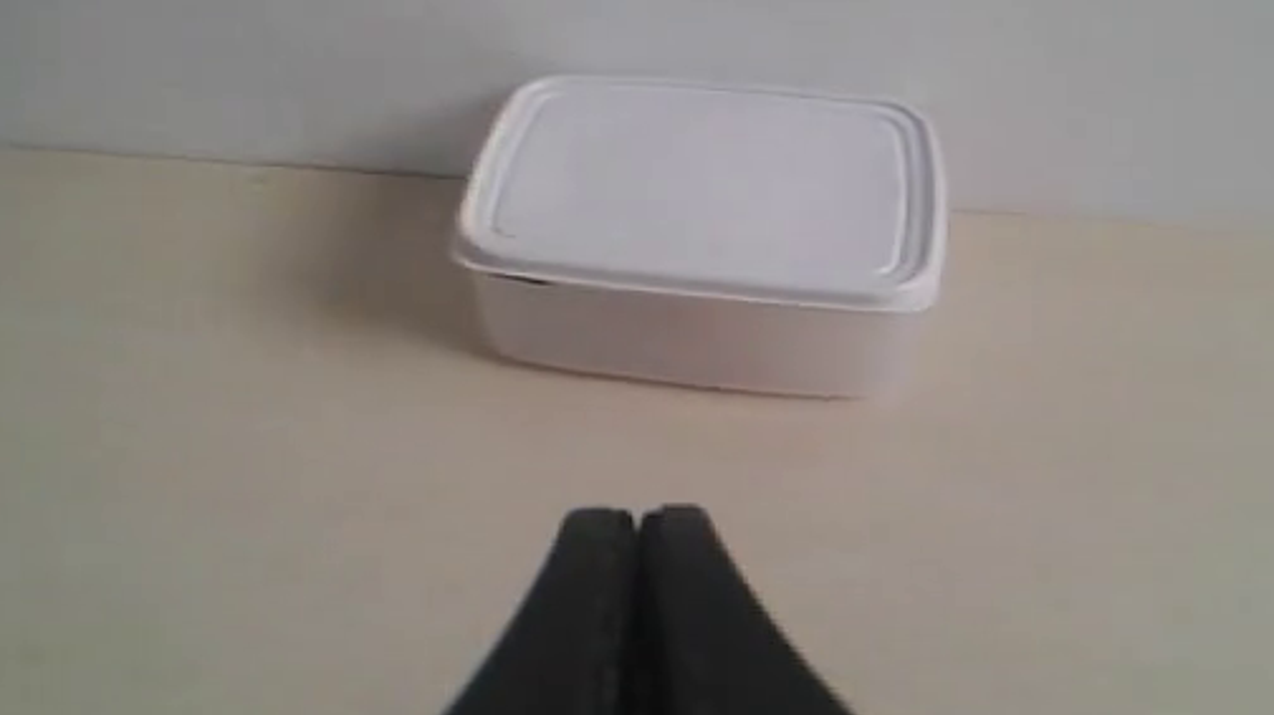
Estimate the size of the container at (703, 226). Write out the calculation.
Physical size ≈ 19.4 cm
Edges: (458, 211), (943, 260)
Apparent size = √((943 − 458)² + (260 − 211)²) = 487 px
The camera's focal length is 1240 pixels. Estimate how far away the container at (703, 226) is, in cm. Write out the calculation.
Distance from the camera = focal length × physical size / apparent size = 1240 × 19.4 / 487 = 49.4 cm
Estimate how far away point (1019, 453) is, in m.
0.481
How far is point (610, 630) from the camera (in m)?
0.092
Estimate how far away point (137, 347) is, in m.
0.554
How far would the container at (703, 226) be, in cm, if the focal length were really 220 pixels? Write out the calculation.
Distance from the camera = focal length × physical size / apparent size = 220 × 19.4 / 487 = 8.8 cm
